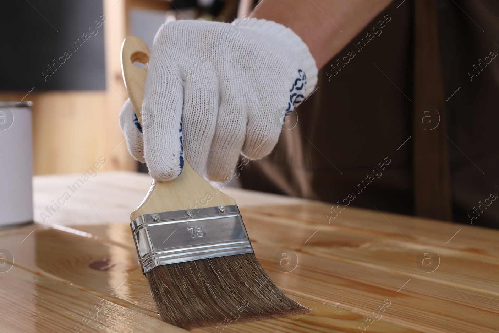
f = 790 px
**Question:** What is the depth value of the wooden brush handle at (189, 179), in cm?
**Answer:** 53.4

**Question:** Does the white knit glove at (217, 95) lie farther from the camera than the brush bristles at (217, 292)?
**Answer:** Yes.

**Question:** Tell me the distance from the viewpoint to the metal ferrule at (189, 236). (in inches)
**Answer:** 19.9

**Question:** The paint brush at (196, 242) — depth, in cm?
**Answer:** 50.6

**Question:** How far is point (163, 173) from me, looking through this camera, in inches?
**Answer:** 20.6

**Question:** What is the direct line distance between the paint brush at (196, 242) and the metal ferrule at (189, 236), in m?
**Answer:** 0.006

